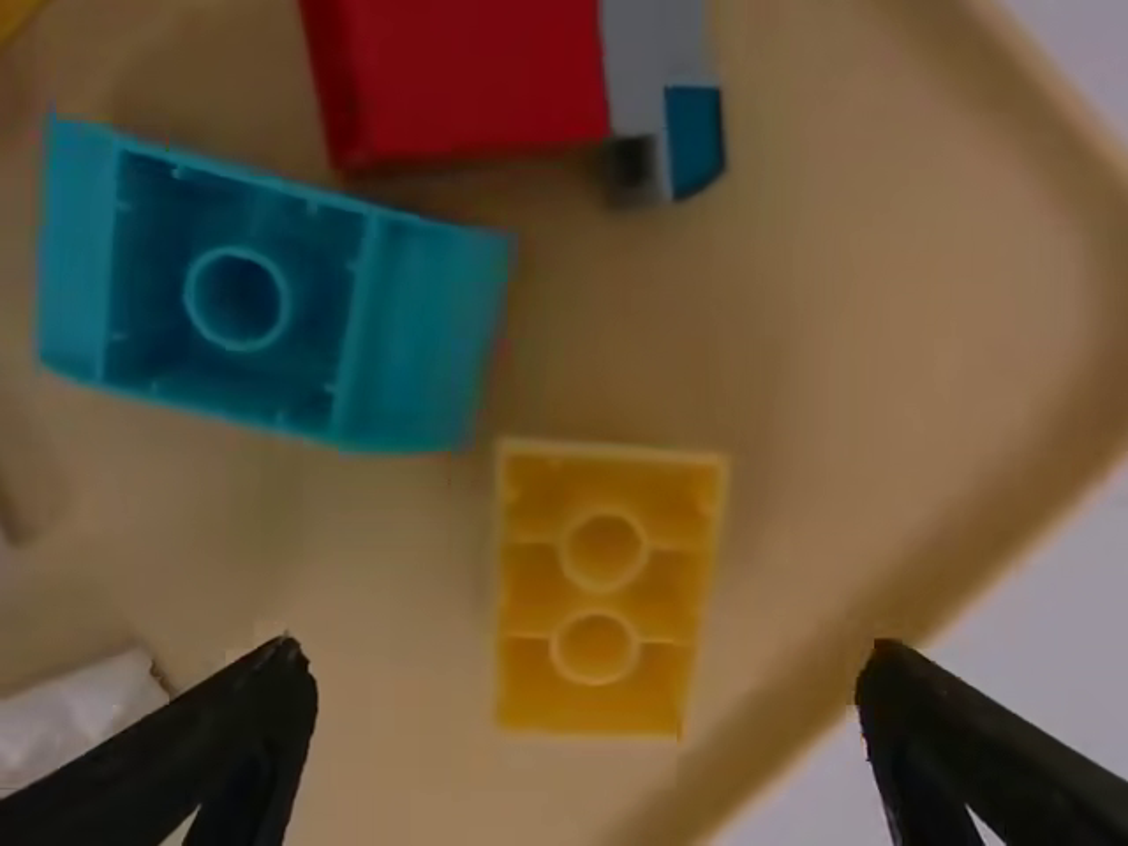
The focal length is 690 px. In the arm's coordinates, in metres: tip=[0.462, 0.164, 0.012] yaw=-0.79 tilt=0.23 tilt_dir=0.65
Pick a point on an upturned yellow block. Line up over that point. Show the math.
Upturned yellow block: pixel (603, 591)
Spot straight below the gripper: (580, 644)
Gap right in the image ~ 0.003 m
Gap up in the image ~ 0.009 m
Image right, in the arm's axes = (cos(yaw), sin(yaw)) = (cos(-0.79), sin(-0.79)) = (0.704, -0.710)
Image up, in the arm's axes = (-sin(yaw), cos(yaw)) = (0.710, 0.704)
Move = gap right * image right + gap up * image up = 0.003 * (0.704, -0.710) + 0.009 * (0.710, 0.704) = (0.009, 0.004) m
New position = tip + move = (0.462, 0.164) + (0.009, 0.004) = (0.471, 0.168) m
Length of the move = sqrt(0.009**2 + 0.004**2) = 0.010 m
Lined up before the move (within 0.02 m)? 0.010 < 0.02, so yes
